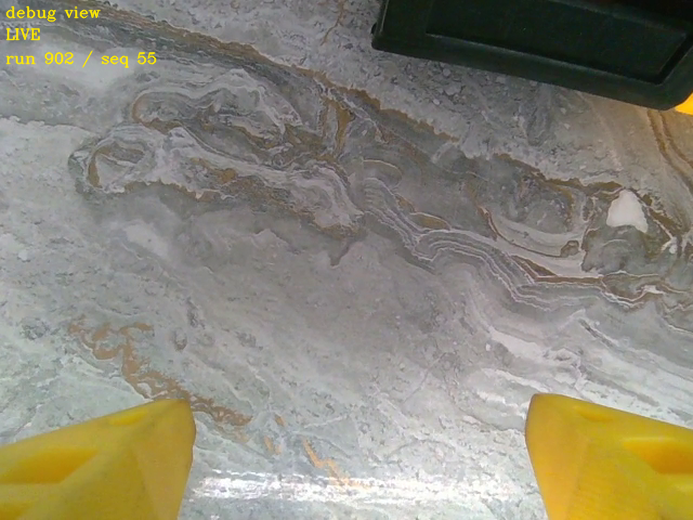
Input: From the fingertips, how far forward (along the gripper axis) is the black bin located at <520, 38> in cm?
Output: The black bin located at <520, 38>: 9 cm.
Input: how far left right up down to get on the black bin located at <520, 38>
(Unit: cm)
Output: 5 cm right and 8 cm up in the gripper's own frame.
